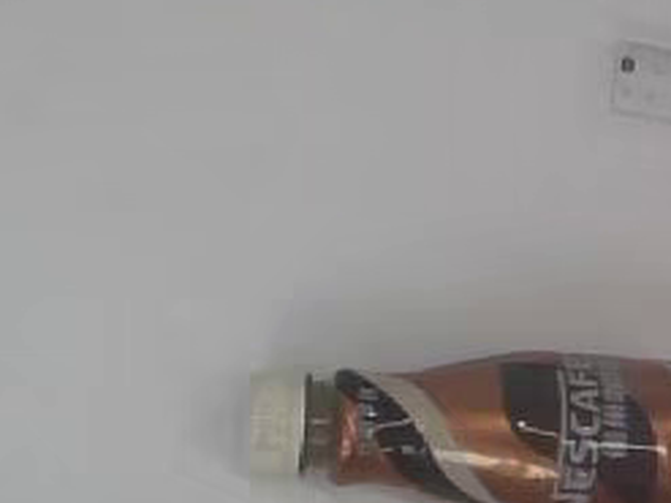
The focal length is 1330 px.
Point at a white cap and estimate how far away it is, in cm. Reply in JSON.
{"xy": [275, 390], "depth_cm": 41.7}
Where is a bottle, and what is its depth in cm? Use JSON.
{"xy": [528, 436], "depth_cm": 41.4}
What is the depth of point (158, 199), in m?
0.458
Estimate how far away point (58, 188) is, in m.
0.453
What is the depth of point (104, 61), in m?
0.465
